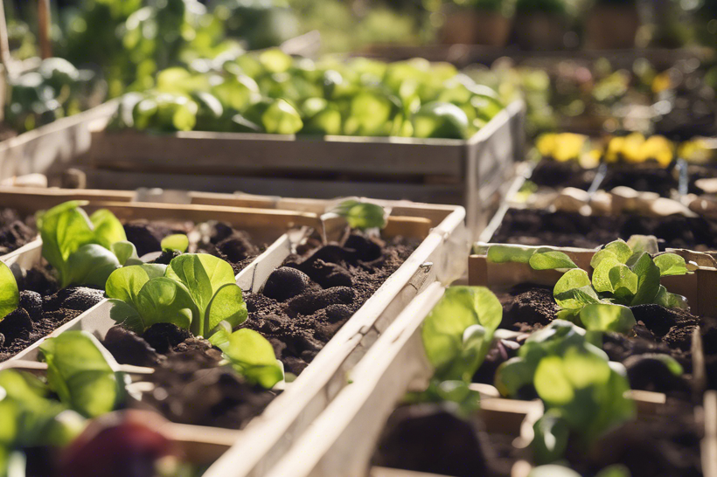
Please check if the seedling seen at column 83, row 244's width goes beyond 0.7ft. True or false?

false

Determine the length of the planting compartment seen at column 321, row 163. Use feet.

approximately 2.2ft

Looking at this photo, what's the depth of the lettuce seedling seen at column 177, row 294? Use feet.

approximately 4.4ft

Work out how long the leafy plant cluster seen at column 313, row 98 is. Use feet.

approximately 2.0ft

How long is the lettuce seedling seen at column 177, row 294, measured along its longest visible side? Use feet.

approximately 0.5ft

